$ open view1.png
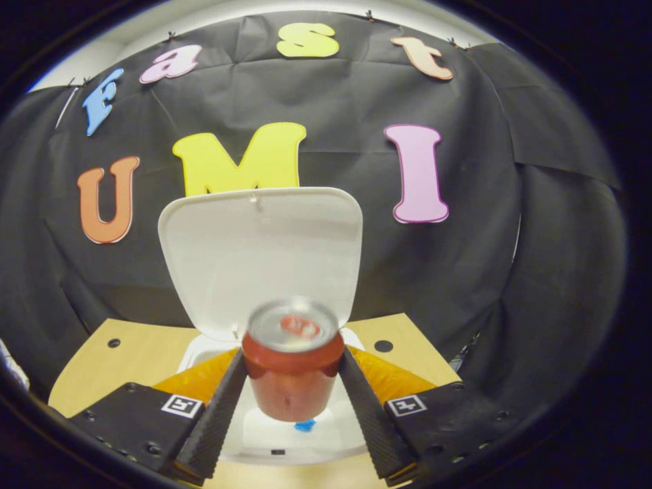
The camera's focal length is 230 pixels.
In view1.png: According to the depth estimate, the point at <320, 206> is 190 mm from the camera.
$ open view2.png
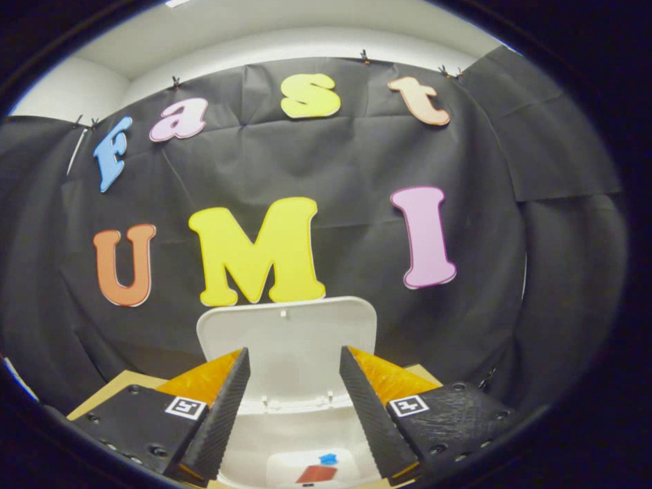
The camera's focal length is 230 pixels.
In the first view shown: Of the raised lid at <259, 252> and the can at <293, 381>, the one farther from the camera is the raised lid.
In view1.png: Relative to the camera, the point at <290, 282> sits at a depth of 215 mm.
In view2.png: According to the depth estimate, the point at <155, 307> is 497 mm from the camera.
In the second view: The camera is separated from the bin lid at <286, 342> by 203 mm.
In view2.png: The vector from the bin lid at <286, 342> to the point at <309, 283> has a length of 359 mm.
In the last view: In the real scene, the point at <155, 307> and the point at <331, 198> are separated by 639 mm, point to point.
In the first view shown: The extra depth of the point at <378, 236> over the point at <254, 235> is 384 mm.
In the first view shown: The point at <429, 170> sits 520 mm from the camera.
